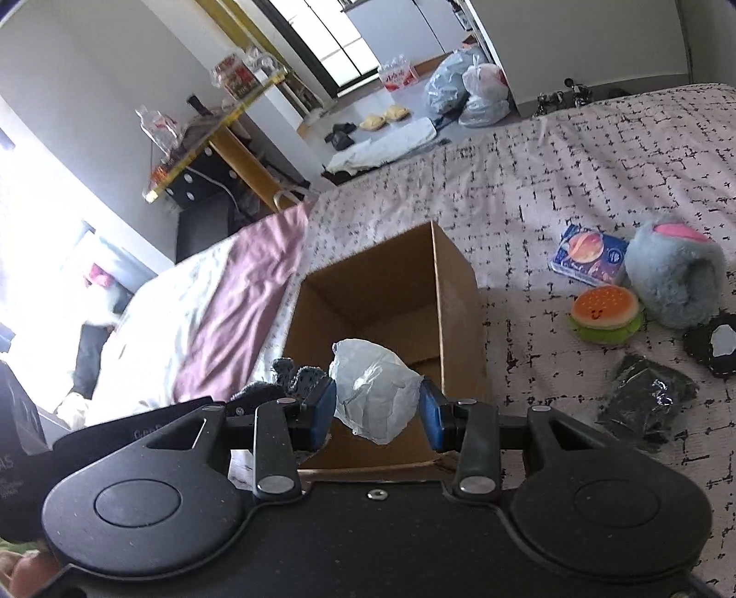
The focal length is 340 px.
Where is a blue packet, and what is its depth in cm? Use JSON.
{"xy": [589, 253], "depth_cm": 26.6}
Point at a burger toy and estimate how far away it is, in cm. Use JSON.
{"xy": [604, 313], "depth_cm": 21.6}
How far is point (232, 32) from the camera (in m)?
2.158
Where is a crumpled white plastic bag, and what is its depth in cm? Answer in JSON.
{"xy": [372, 390], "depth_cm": 12.2}
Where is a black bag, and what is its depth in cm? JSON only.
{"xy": [644, 400], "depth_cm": 16.9}
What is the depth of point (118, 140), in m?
1.156
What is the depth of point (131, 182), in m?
1.243
